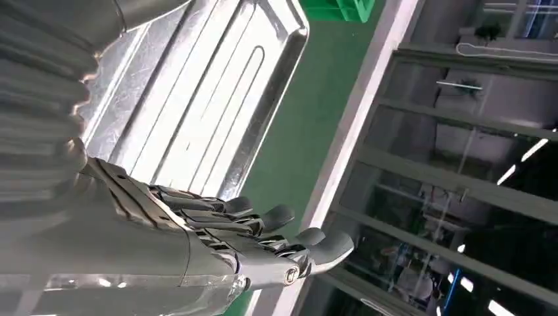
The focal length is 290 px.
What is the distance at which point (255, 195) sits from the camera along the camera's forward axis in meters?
0.542

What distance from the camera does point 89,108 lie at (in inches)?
7.91

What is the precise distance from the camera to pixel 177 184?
28.1 centimetres
